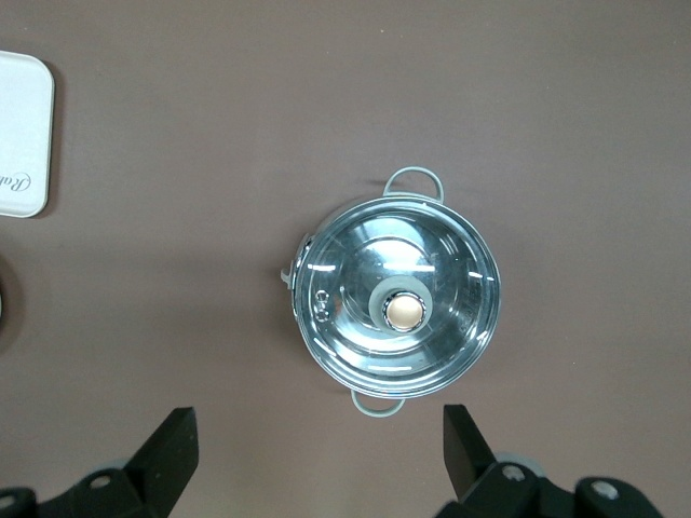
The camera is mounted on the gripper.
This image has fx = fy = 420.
the depth at the spot at (401, 119) (millimeters)? No need to be exact. Answer: 588
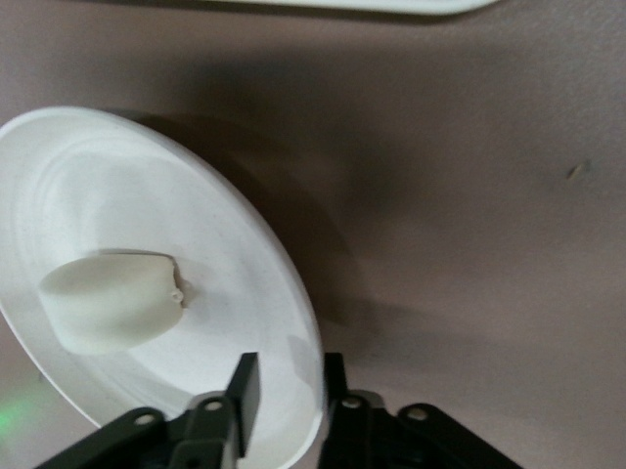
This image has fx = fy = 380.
the depth at the spot at (509, 128) (millimeters)? No need to be exact. Answer: 111
